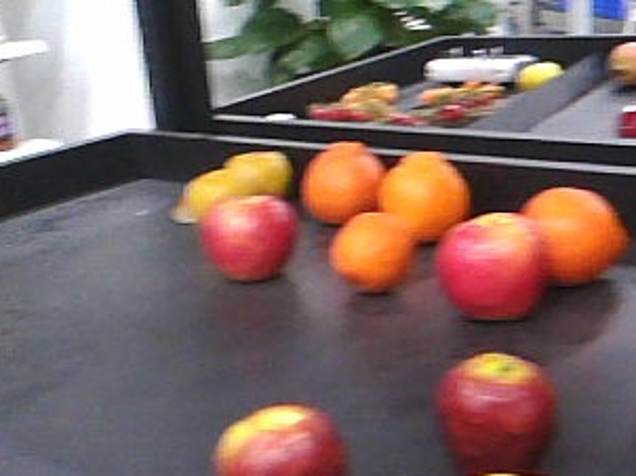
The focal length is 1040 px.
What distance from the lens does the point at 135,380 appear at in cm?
87.5

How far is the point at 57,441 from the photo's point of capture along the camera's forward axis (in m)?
0.79

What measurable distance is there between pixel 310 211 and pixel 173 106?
0.44m

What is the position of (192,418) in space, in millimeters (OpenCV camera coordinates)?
(-96, 138, 794)

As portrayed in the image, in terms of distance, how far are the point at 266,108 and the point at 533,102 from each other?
0.45m

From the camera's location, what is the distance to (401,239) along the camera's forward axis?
0.99 meters

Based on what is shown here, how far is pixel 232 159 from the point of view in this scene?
4.773 feet

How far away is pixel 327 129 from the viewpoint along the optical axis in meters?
1.46

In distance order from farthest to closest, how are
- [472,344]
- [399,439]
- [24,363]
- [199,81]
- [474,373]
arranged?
[199,81] → [24,363] → [472,344] → [399,439] → [474,373]

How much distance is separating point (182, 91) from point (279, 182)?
338 millimetres

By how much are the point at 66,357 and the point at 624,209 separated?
574 mm

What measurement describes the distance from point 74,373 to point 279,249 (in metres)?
0.26

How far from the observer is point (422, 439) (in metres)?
0.71

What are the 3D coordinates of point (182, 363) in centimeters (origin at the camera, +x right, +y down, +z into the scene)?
(-11.7, 10.9, 89.8)

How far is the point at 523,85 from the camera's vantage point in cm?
183.1

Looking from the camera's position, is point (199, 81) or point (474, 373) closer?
point (474, 373)

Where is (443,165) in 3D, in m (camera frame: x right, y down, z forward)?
(0.136, -0.078, 1.131)

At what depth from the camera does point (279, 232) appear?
107.1 cm

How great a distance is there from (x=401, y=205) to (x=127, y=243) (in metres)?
0.36

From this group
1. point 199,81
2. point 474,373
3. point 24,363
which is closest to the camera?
point 474,373

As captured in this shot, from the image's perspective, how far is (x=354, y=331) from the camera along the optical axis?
3.012 feet

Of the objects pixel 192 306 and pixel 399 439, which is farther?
pixel 192 306

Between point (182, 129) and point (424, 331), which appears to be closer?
point (424, 331)
